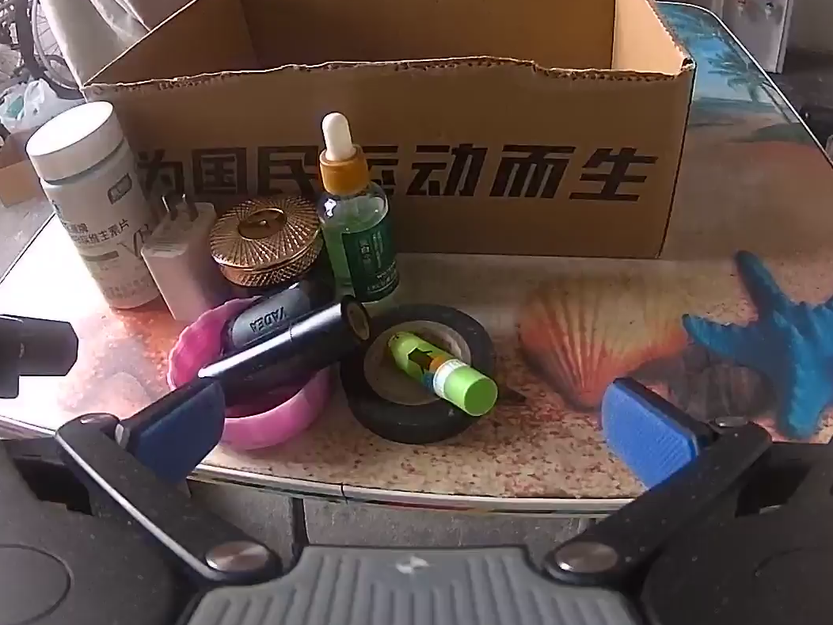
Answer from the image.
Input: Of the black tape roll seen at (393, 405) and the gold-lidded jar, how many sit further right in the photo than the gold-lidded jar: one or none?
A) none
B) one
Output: B
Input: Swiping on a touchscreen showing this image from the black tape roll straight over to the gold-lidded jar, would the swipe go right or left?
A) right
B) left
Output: B
